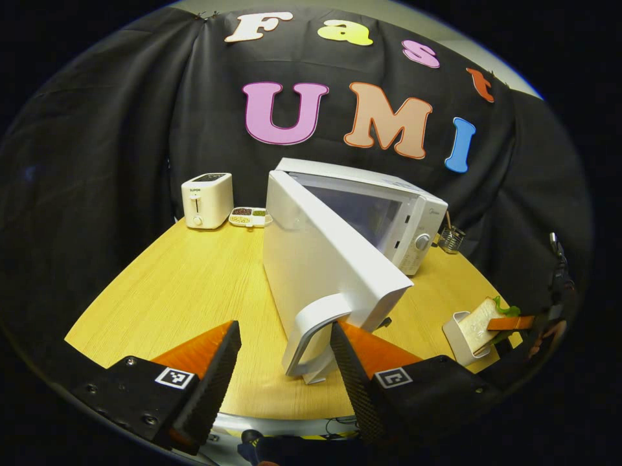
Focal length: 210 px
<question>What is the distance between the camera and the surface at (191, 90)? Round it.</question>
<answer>0.52 m.</answer>
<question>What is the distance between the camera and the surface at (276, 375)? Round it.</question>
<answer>0.22 m.</answer>
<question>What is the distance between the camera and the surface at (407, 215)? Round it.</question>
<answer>0.45 m.</answer>
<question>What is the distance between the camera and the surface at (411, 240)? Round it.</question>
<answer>0.46 m.</answer>
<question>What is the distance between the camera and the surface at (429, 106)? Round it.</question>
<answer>0.58 m.</answer>
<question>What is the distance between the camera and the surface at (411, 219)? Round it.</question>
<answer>0.45 m.</answer>
